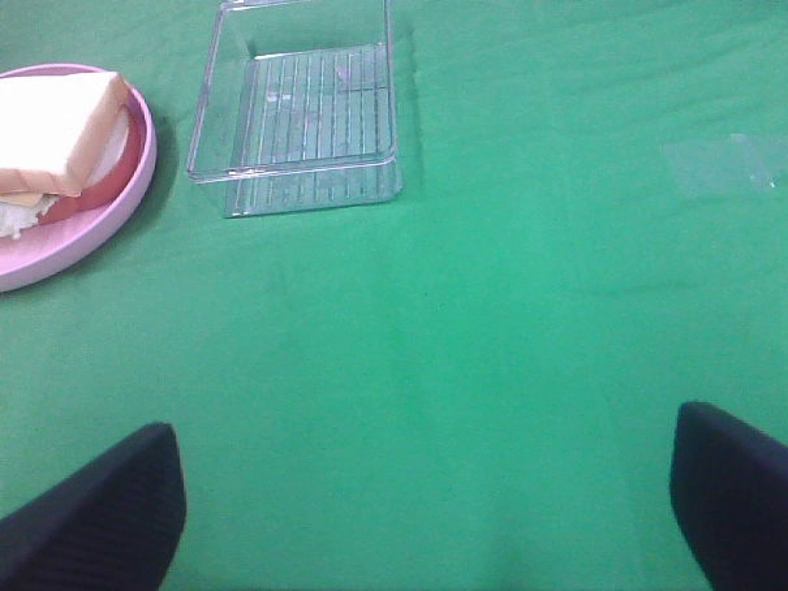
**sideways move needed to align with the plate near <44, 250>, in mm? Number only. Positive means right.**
-235

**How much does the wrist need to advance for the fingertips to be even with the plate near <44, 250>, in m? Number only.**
0.313

